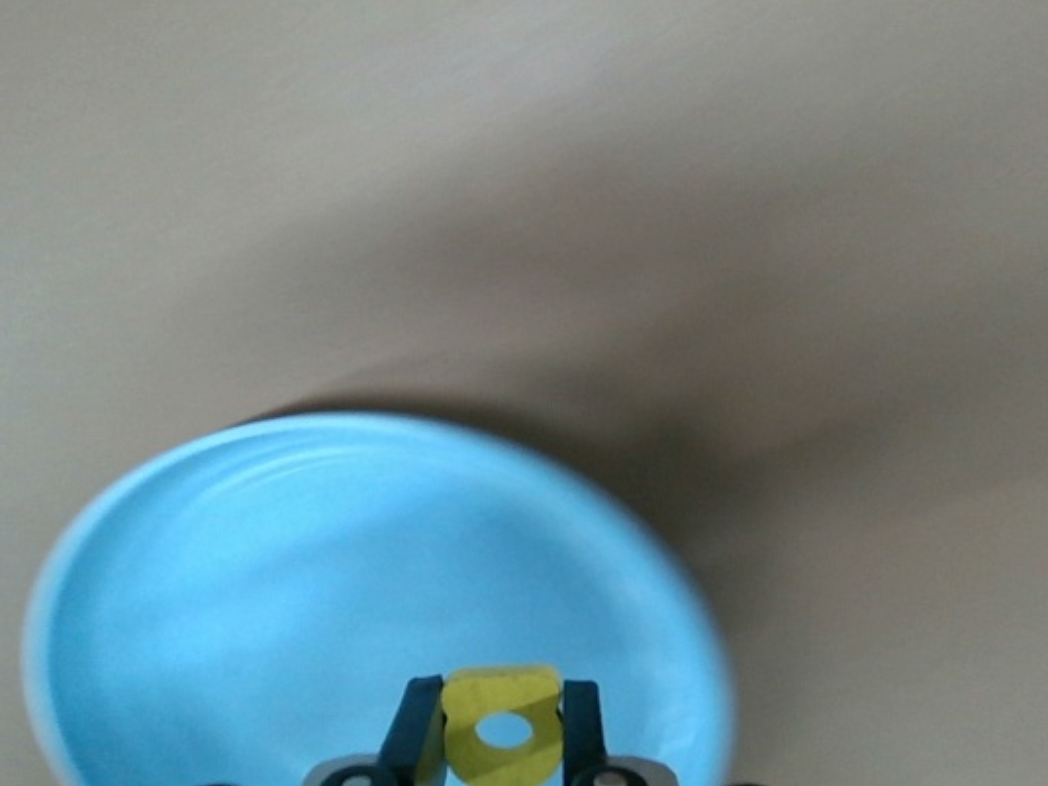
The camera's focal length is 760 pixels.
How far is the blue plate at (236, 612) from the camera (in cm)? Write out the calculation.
Actual size: about 18.1 cm
Edge pixels: (28, 630), (697, 598)
Apparent size = sqrt((697 - 28)^2 + (630 - 598)^2) = 670 px
Distance from the camera = focal length * actual size / apparent size = 760 * 18.1 / 670 = 20.5 cm
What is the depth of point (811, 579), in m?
0.220
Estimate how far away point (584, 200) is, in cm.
18.4
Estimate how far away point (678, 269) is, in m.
0.189
